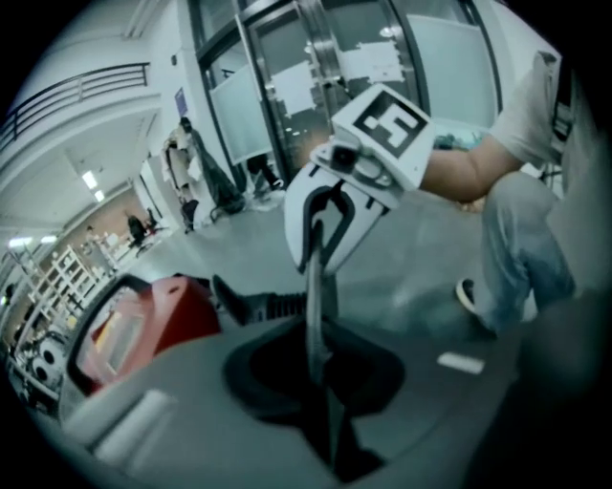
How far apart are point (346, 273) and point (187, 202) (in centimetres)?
224.9

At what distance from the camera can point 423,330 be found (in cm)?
33.3

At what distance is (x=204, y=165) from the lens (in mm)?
1439

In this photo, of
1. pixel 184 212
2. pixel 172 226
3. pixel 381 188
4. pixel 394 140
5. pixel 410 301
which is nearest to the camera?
pixel 394 140

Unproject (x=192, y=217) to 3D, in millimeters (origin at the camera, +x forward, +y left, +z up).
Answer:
(1699, 1600, 379)

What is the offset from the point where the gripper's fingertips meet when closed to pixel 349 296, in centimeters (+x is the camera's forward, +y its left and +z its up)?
(40.5, -15.3, -14.5)

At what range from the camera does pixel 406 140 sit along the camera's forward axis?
91 millimetres

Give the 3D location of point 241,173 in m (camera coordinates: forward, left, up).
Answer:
(2.076, 1.054, 1.149)

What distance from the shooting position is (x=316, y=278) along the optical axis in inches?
5.07

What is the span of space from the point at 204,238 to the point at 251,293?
118.6cm

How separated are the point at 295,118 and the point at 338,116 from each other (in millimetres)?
1721

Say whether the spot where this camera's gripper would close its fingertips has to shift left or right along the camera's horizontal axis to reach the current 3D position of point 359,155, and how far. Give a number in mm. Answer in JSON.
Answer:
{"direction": "right", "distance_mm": 39}

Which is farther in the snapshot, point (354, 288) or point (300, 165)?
point (300, 165)

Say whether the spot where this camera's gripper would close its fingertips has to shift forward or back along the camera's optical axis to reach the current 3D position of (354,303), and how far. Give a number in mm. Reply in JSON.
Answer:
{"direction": "forward", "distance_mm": 377}

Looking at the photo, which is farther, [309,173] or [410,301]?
[410,301]

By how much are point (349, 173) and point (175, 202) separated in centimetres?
322.7

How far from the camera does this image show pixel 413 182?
0.320 feet

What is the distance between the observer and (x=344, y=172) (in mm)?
133

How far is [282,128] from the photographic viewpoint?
4.560ft

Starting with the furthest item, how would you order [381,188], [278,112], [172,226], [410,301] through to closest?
[172,226] > [278,112] > [410,301] > [381,188]

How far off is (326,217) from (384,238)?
18.89 inches

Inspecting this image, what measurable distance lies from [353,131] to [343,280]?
553mm

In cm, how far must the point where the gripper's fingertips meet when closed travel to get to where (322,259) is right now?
5.0

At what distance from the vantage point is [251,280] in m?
0.708

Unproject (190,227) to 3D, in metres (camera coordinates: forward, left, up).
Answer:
(1.757, 1.682, 0.239)

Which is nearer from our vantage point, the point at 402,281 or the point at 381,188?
the point at 381,188

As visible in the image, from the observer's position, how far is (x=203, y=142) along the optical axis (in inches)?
55.05
